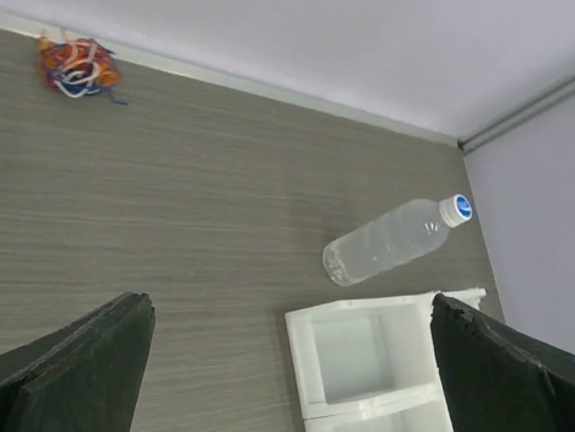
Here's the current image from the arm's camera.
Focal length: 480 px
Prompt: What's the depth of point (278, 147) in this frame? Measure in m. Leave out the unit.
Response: 0.688

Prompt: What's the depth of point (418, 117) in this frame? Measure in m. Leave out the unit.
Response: 0.880

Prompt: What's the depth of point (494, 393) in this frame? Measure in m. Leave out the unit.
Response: 0.100

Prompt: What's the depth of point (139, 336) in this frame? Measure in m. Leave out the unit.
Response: 0.137

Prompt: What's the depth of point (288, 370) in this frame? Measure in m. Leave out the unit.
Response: 0.560

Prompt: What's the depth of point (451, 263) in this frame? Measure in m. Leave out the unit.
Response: 0.806

